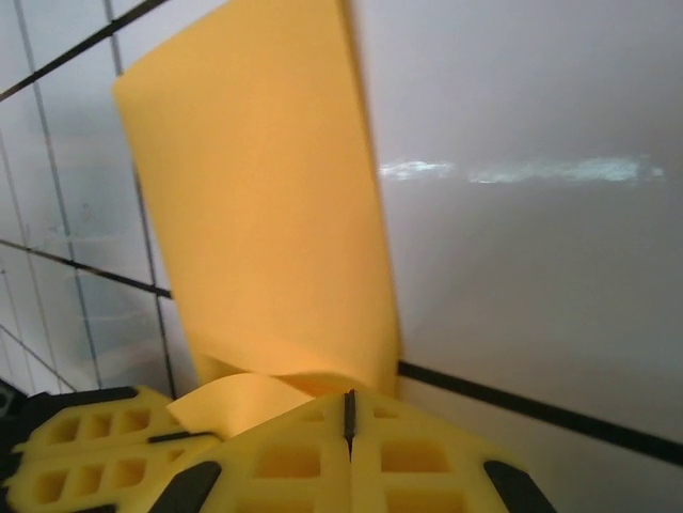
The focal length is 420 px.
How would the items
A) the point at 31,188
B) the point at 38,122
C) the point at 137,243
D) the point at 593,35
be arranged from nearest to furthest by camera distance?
the point at 593,35 < the point at 137,243 < the point at 38,122 < the point at 31,188

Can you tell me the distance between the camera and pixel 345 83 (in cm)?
9.0

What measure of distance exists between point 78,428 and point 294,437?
0.120m

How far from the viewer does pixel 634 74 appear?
0.192 feet

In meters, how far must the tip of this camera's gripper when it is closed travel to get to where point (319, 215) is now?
0.047

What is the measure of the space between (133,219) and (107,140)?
1.38 inches

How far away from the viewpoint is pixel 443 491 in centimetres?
6.2

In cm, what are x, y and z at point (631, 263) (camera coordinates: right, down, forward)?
(4.4, 0.0, 6.4)

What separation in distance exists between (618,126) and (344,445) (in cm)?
6.7

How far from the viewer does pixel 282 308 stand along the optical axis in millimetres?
120

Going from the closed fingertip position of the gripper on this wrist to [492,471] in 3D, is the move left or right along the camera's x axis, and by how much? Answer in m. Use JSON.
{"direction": "right", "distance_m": 0.022}

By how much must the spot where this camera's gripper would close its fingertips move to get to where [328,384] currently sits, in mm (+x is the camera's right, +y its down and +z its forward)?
(-6, -1, 23)

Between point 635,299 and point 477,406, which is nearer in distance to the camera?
point 635,299

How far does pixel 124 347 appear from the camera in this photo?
215 mm

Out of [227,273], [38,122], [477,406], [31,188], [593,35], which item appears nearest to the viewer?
[593,35]

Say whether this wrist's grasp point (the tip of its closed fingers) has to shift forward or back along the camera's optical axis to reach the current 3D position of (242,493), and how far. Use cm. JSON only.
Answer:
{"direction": "back", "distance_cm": 3.1}

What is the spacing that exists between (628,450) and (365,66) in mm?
84

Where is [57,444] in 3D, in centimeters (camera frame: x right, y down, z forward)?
(-9.9, 6.4, 14.5)

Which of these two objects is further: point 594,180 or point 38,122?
point 38,122

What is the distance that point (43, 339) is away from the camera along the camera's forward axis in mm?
333

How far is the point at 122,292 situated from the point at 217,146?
0.375 feet

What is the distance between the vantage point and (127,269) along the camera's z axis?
19.1cm

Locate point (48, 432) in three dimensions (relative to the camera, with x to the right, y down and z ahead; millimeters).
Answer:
(-103, 60, 147)

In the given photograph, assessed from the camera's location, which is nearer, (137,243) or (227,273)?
(227,273)

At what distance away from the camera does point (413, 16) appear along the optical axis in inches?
3.05

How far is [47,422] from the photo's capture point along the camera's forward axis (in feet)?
0.495
